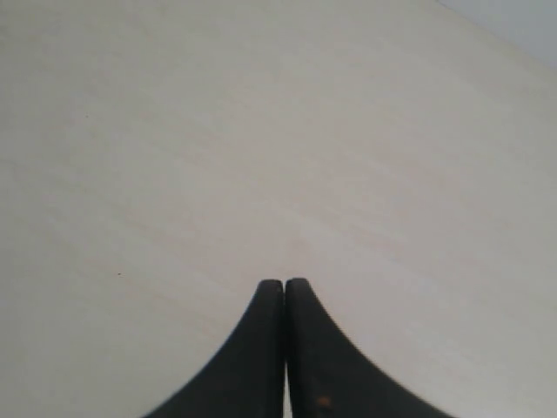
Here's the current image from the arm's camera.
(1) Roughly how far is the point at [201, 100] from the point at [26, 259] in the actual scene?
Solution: 15.7 cm.
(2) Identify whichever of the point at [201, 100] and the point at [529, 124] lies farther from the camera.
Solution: The point at [529, 124].
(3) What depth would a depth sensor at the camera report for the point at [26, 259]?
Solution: 21.0 cm.
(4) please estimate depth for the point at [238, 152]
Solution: 29.9 cm.
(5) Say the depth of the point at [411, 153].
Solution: 37.6 cm.
